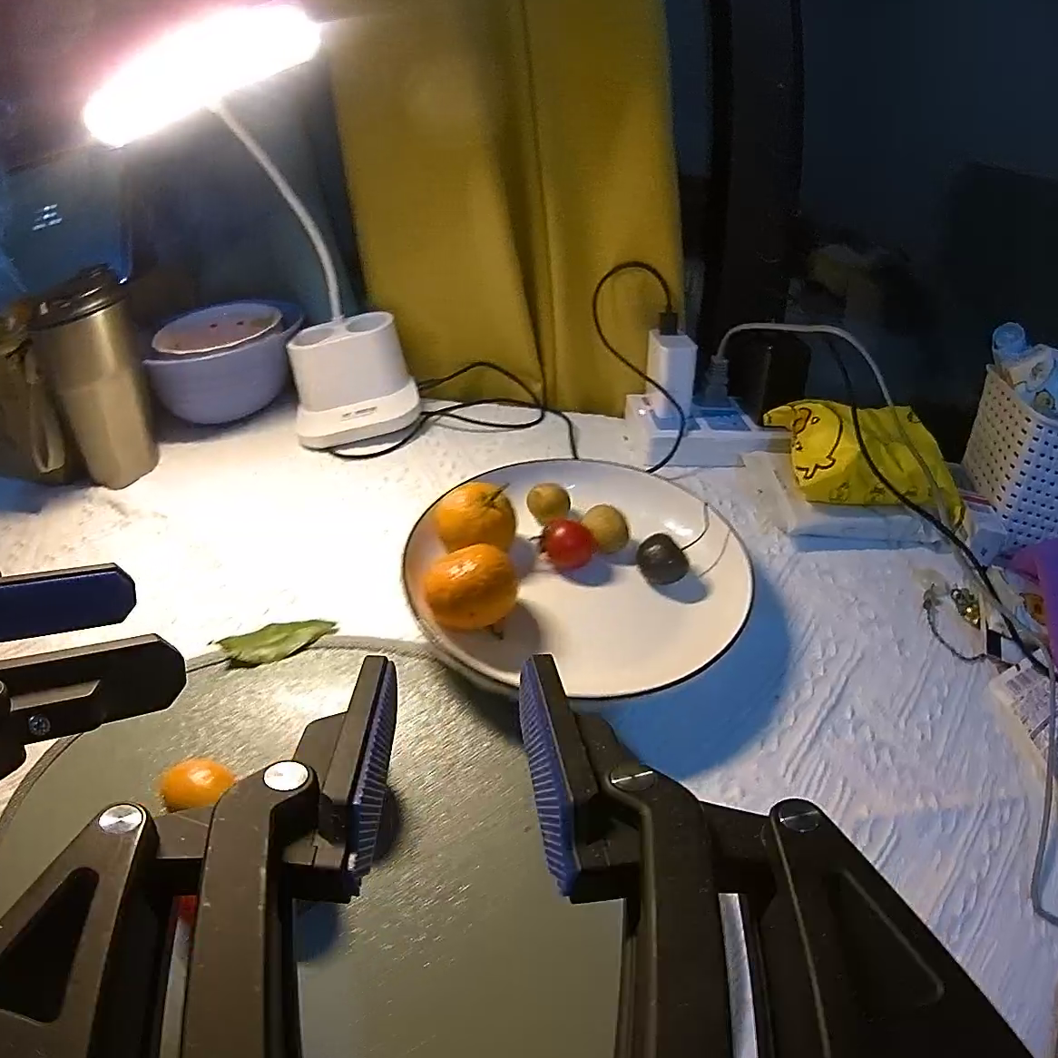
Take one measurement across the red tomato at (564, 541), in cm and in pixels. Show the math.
Real span ≈ 2.9 cm
Edge pixels: (547, 524), (586, 563)
Apparent span = √((586 − 547)² + (563 − 524)²) = 55 px
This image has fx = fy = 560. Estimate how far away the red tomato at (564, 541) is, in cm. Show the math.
Depth = focal length × real span / apparent span = 560 × 2.9 / 55 = 29.5 cm
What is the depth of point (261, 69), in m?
0.23
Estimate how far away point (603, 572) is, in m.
0.29
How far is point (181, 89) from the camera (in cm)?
22.0
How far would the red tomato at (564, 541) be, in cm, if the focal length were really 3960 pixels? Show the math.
Depth = focal length × real span / apparent span = 3960 × 2.9 / 55 = 208.8 cm
